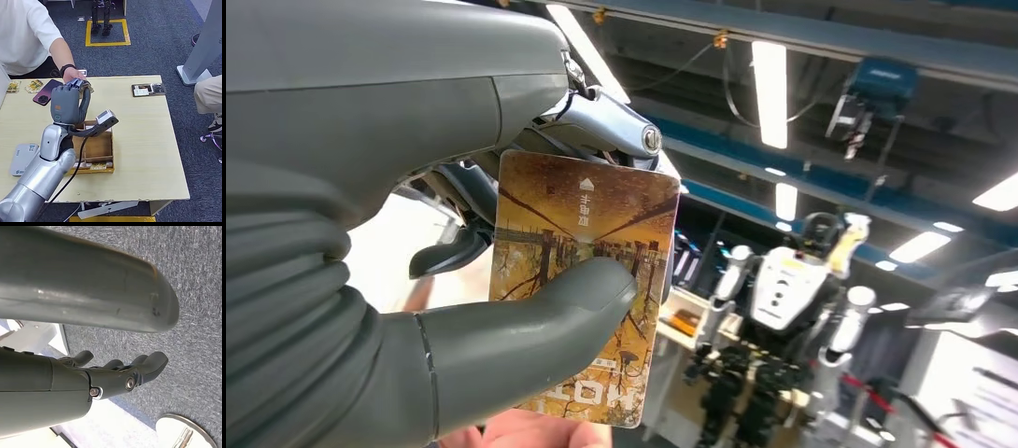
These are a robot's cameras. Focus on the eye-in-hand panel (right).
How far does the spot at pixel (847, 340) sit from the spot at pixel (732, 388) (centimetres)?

About 56.6 cm

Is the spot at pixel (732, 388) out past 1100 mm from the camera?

Yes

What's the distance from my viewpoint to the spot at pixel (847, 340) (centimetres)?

About 169.3 cm

